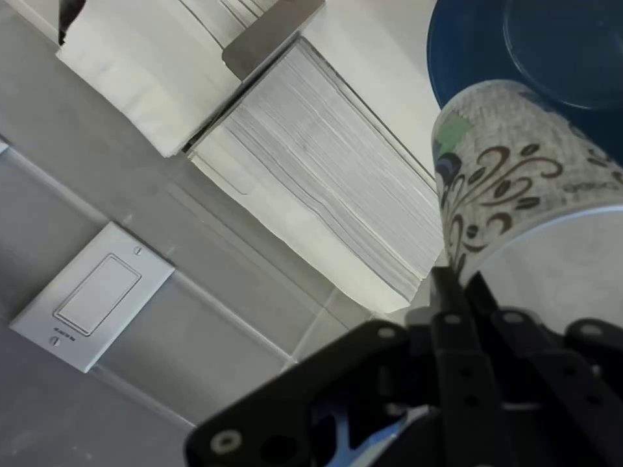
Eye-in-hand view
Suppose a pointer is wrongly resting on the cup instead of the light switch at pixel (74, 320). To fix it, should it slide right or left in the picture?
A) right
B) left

B

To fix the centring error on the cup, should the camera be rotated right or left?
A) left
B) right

B

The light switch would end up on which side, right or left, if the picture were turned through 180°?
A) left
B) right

B

